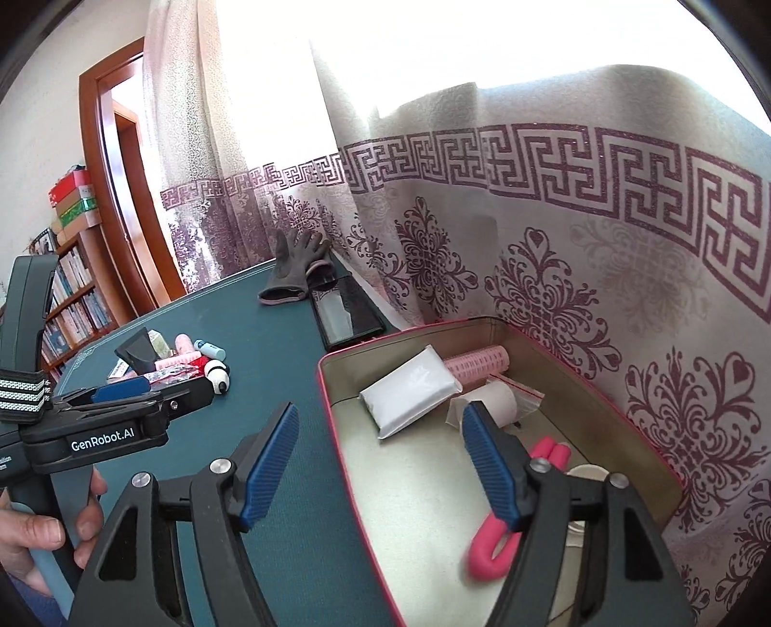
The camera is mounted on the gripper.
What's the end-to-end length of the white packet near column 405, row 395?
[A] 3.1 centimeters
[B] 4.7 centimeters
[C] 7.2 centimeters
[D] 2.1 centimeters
C
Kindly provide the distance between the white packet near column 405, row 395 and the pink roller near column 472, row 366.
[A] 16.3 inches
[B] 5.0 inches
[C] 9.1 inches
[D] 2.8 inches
D
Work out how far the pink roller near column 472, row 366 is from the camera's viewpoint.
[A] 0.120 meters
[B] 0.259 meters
B
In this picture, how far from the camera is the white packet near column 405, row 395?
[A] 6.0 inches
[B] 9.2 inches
B
